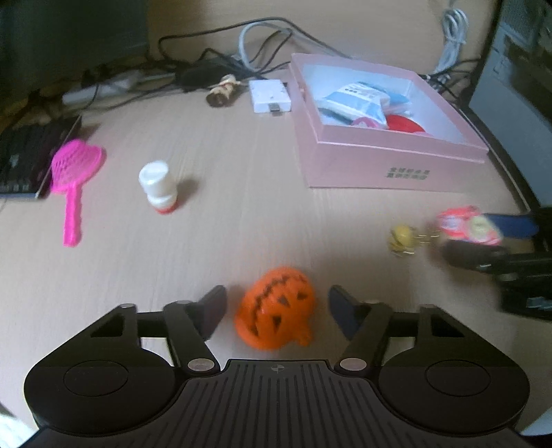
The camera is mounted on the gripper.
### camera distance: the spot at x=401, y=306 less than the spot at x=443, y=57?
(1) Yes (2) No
1

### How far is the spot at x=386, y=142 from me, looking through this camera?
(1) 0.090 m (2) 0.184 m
2

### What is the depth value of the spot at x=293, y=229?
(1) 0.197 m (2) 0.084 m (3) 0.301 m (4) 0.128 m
1

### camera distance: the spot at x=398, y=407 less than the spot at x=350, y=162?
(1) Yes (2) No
1

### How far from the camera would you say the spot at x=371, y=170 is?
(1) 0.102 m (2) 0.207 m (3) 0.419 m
2

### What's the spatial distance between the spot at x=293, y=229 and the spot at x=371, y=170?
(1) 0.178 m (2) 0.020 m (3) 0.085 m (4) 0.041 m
3

